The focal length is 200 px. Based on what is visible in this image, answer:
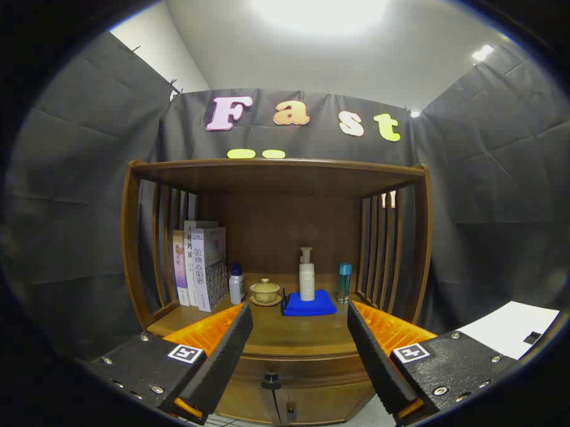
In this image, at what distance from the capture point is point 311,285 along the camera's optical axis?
0.54m

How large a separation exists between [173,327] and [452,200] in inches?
51.40

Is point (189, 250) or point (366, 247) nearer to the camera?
point (189, 250)

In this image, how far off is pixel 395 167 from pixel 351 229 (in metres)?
0.38

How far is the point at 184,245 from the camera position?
46.8cm

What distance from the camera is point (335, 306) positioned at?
0.47 m

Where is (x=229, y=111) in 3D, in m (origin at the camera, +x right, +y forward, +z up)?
(-0.378, 1.174, 0.777)

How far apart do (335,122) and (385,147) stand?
1.274 ft

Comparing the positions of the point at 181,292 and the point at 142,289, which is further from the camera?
the point at 181,292

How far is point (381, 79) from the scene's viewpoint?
160.6cm

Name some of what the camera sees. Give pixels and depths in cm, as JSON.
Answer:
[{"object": "drawer", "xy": [299, 367], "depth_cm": 26.9}, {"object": "cabinet", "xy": [274, 335], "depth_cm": 36.4}]

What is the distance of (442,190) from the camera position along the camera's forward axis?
90.3cm

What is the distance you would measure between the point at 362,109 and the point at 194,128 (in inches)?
45.64

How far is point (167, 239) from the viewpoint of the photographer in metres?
0.45

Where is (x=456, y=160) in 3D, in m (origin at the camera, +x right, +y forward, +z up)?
(0.932, 0.795, 0.349)

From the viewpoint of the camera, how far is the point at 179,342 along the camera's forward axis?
7.6 centimetres

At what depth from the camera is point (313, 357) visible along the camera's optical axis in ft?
0.91

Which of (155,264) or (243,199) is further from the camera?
(243,199)
